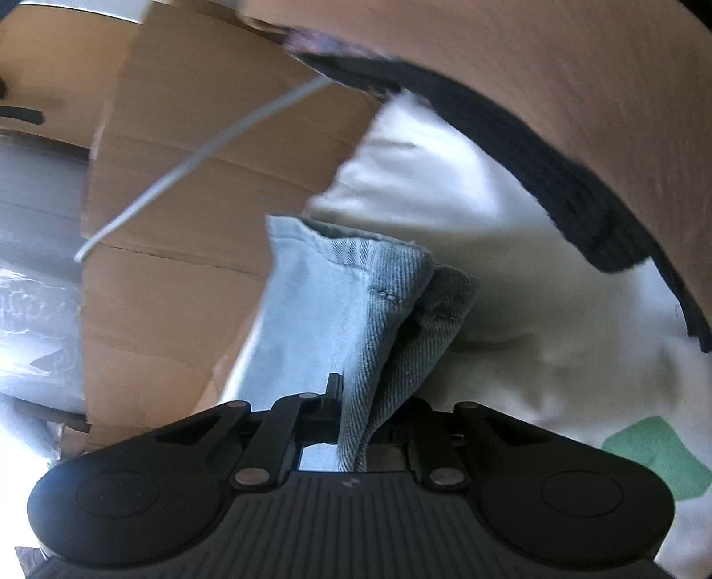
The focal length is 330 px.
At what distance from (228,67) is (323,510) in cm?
25.3

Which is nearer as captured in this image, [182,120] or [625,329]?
[625,329]

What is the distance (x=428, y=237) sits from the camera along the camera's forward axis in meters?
0.17

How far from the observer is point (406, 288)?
105mm

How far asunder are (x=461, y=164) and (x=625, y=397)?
14.1 cm

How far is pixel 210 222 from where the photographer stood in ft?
0.92

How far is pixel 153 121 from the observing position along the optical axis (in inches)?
7.30

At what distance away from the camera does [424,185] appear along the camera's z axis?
183mm

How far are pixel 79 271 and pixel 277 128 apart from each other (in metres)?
0.35

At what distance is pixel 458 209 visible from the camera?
16.1 cm

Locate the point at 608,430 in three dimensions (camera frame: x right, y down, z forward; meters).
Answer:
(0.091, 0.046, 0.086)

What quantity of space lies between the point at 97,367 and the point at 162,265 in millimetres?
254

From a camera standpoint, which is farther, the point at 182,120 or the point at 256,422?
the point at 182,120

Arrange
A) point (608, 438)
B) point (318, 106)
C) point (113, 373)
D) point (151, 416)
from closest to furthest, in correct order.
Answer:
1. point (608, 438)
2. point (318, 106)
3. point (113, 373)
4. point (151, 416)

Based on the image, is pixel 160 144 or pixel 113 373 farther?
pixel 113 373

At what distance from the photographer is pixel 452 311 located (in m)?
0.12

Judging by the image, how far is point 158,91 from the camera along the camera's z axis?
0.17 meters

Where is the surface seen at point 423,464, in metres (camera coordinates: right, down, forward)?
(0.015, 0.034, 0.063)

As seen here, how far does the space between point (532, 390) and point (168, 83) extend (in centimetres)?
28.2

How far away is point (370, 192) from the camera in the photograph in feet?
0.71

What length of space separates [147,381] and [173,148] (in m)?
0.39

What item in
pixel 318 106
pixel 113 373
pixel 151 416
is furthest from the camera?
pixel 151 416

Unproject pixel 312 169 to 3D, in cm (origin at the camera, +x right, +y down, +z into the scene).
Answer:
(-3.6, -11.7, 27.6)
